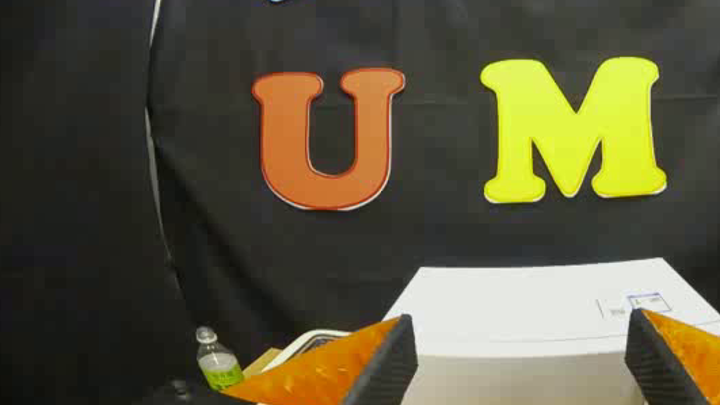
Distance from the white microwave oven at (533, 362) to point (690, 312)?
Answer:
7.6 inches
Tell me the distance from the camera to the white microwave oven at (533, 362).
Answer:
14.8 inches
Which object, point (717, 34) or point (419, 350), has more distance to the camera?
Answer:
Point (717, 34)
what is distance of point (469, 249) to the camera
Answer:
30.1 inches
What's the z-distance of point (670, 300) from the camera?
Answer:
15.9 inches
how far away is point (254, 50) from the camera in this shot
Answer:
31.5 inches
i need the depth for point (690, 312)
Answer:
14.3 inches
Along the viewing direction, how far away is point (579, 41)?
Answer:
25.5 inches
